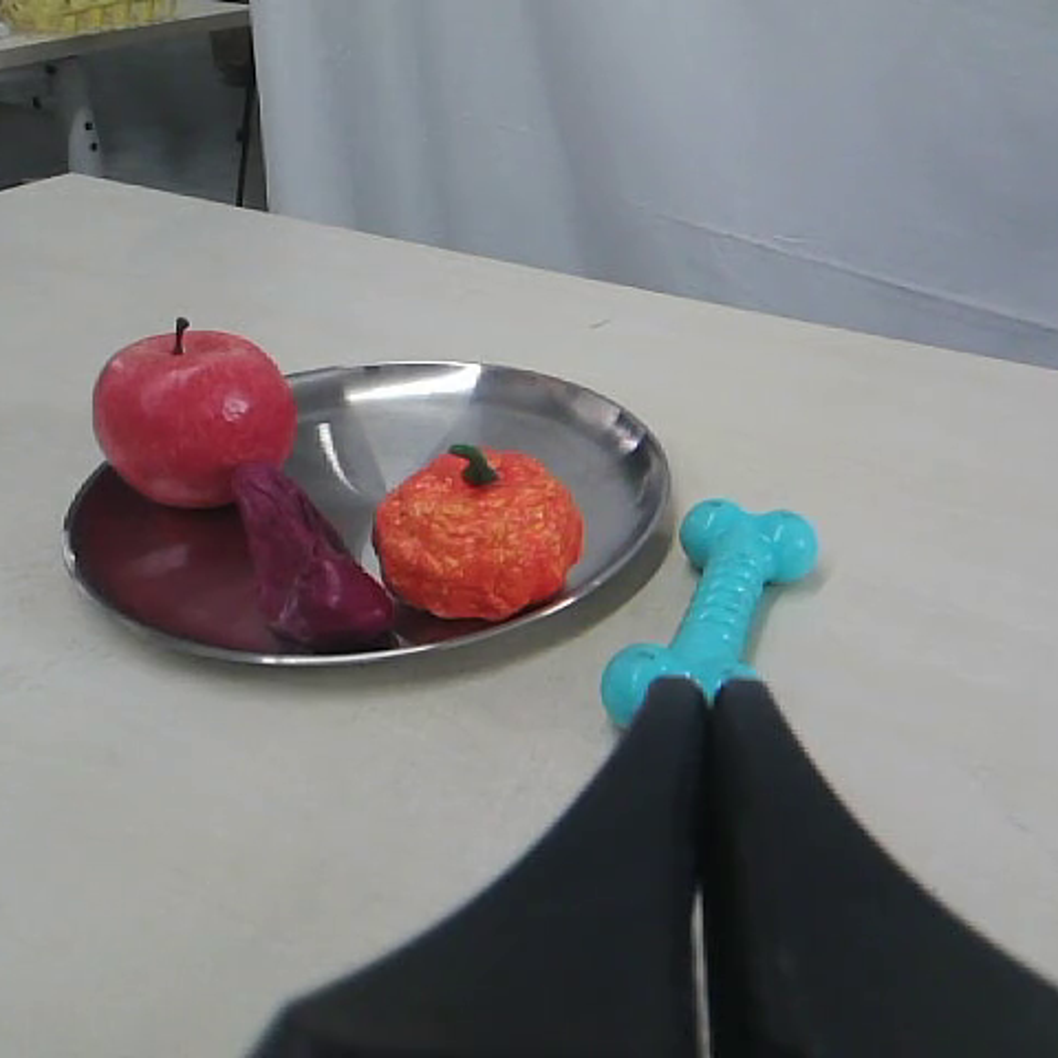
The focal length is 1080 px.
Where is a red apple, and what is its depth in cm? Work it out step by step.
Position in the image: (192, 406)
Opposite edges: (118, 470), (266, 356)
Apparent span = sqrt((266 - 118)^2 + (470 - 356)^2) = 187 px
Real span: about 7.8 cm
Depth = focal length * real span / apparent span = 1080 * 7.8 / 187 = 45.0 cm
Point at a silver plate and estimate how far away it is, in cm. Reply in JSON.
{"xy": [168, 571], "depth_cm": 45.1}
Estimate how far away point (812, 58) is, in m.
1.031
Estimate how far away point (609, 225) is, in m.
1.206
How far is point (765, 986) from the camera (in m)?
0.064
